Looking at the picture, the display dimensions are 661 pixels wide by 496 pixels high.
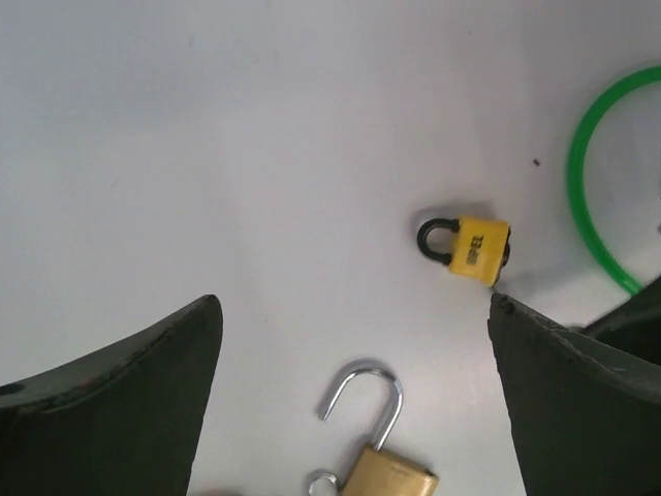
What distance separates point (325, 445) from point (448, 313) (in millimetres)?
144

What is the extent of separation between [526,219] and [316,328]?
187 mm

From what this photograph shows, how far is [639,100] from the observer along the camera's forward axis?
1.105 feet

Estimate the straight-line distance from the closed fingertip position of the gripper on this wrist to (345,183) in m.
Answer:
0.203

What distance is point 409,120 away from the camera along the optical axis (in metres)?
0.337

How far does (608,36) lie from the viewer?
334 millimetres

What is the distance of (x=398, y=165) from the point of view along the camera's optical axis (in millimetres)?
340

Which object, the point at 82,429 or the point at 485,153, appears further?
the point at 485,153

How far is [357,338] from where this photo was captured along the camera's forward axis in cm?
34.8

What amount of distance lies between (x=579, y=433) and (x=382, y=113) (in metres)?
0.289

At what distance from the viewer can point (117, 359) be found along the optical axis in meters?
0.094

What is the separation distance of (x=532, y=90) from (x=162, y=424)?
0.345 metres

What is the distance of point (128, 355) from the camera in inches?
3.75

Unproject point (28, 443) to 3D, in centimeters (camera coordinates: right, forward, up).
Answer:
(-4.2, 6.4, -2.7)

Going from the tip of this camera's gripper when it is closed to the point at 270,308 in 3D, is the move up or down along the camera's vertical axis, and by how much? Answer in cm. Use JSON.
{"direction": "down", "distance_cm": 2.8}

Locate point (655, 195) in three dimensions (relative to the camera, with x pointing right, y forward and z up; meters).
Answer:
(0.265, 0.342, 0.043)

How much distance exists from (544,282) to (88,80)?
38.0 cm

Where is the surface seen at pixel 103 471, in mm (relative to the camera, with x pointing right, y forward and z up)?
(-40, 82, -40)

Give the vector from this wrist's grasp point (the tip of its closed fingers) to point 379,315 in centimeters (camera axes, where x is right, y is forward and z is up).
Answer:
(3.0, 19.8, -3.5)

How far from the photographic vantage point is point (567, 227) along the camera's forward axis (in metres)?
0.343

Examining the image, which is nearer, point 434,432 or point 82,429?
point 82,429

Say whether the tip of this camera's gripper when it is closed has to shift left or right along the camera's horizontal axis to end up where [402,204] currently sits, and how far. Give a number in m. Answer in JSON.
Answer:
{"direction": "right", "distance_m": 0.047}

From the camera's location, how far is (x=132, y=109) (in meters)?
0.336

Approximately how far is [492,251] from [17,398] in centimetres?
29.6
